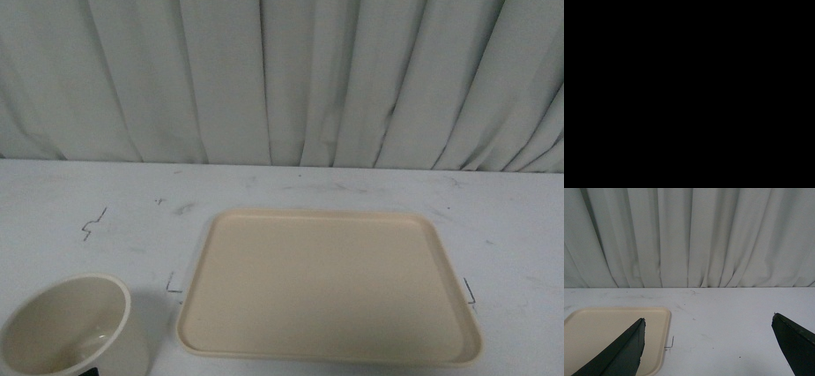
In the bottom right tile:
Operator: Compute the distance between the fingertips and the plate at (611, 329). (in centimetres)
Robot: Something like 41.5cm.
